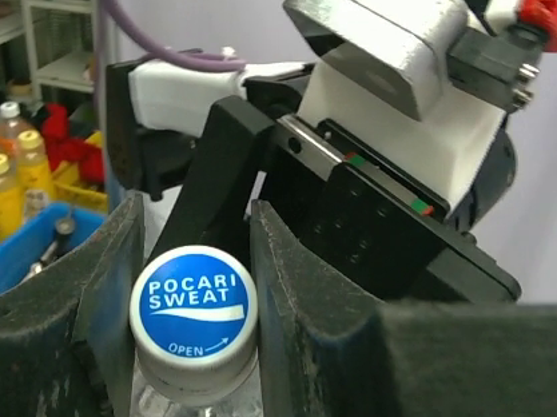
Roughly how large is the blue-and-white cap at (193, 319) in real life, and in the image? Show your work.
Physical span ≈ 3.5 cm
Edges: (193, 246), (193, 404)
Span in the image = 404 − 246 = 158 px
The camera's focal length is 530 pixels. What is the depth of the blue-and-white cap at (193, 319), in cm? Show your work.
Distance = focal length × physical span ÷ span in the image = 530 × 3.5 ÷ 158 = 11.7 cm
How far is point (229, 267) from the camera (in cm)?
12.0
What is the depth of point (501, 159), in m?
0.230
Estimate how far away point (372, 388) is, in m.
0.042
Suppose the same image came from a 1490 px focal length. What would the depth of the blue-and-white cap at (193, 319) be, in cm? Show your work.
Distance = focal length × physical span ÷ span in the image = 1490 × 3.5 ÷ 158 = 33.0 cm
